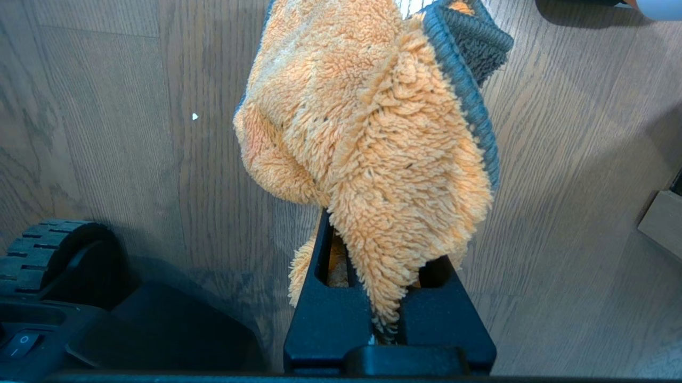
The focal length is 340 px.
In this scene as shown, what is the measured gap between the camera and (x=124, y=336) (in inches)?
12.29

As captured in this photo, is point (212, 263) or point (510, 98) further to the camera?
point (212, 263)

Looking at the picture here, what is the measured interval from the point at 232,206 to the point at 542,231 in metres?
0.422

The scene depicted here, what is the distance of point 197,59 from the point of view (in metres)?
0.374

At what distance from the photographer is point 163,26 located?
0.360 metres

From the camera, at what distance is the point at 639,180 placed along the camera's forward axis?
43.1 cm

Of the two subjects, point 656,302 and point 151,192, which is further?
point 656,302

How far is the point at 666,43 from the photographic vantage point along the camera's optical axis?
0.365m

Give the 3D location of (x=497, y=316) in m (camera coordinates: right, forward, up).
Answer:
(0.251, 0.531, -0.196)

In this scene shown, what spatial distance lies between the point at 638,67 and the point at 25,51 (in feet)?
2.241

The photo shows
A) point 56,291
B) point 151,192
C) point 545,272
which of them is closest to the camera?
point 56,291

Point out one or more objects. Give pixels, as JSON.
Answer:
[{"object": "orange fluffy cloth", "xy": [367, 122]}]

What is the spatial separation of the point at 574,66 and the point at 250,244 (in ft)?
1.482

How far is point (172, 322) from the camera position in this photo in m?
0.422

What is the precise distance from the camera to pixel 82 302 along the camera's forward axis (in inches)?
15.57

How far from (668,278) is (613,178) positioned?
0.695 ft

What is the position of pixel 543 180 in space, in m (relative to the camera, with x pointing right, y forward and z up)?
(0.264, 0.432, 0.016)

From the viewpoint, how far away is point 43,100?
39.5cm
